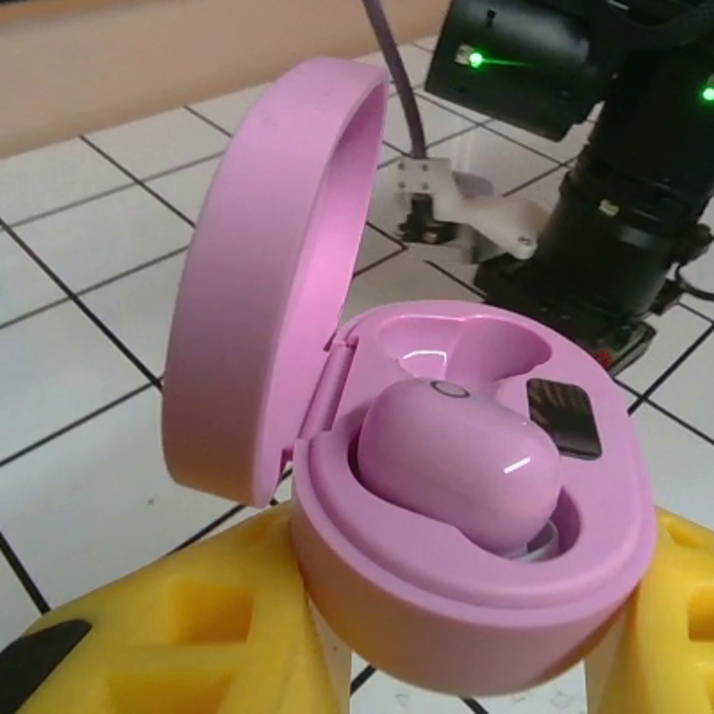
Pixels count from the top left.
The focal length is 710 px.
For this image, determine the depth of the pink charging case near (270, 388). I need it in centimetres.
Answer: 6.6
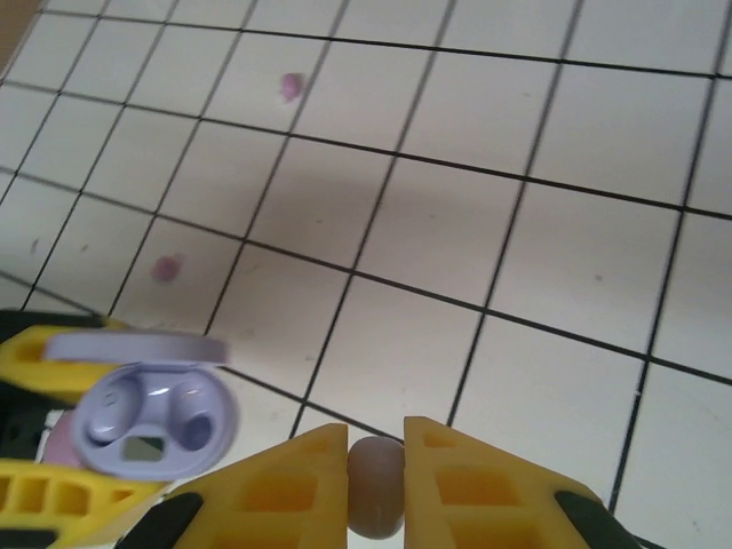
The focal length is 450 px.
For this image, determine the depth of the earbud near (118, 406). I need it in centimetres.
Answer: 15.9
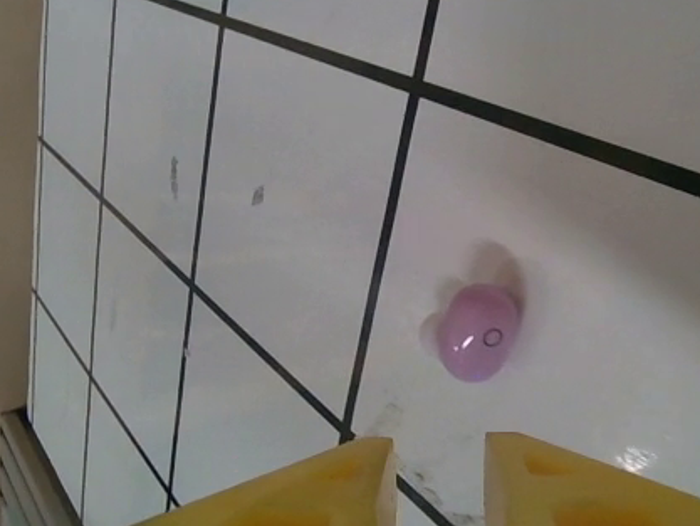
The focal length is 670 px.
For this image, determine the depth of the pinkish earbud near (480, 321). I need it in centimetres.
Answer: 14.0
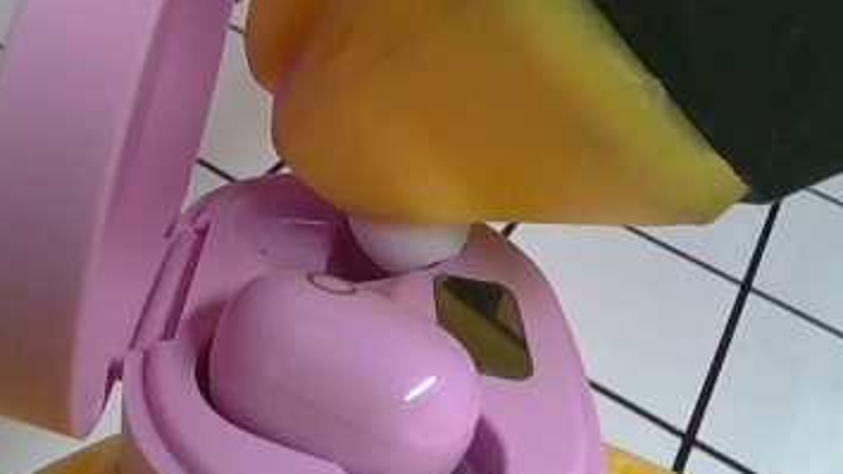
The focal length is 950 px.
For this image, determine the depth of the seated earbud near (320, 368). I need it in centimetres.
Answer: 6.8
